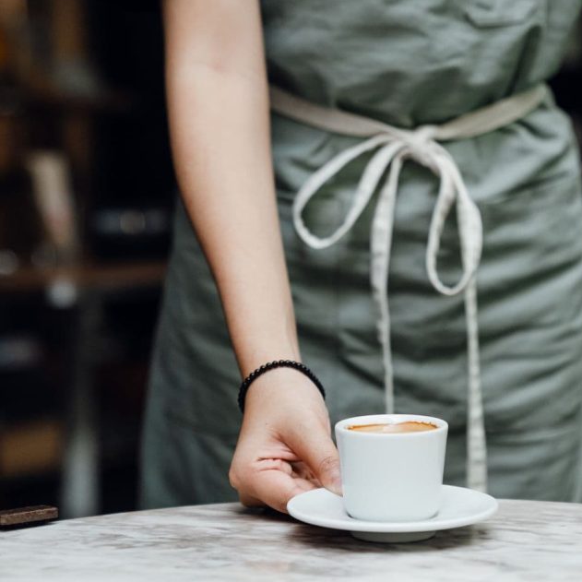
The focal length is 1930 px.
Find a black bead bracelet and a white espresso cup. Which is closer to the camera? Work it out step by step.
Black bead bracelet: at (273, 366), depth ≈ 124.9 cm
White espresso cup: at (392, 468), depth ≈ 109.9 cm
Compare the depths: 109.9 < 124.9
Closer: white espresso cup
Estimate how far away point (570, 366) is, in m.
1.537
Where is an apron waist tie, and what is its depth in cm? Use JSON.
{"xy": [384, 216], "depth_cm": 146.7}
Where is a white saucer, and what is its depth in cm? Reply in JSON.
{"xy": [389, 530], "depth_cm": 108.3}
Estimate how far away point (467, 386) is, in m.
1.494
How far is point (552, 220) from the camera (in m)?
1.531
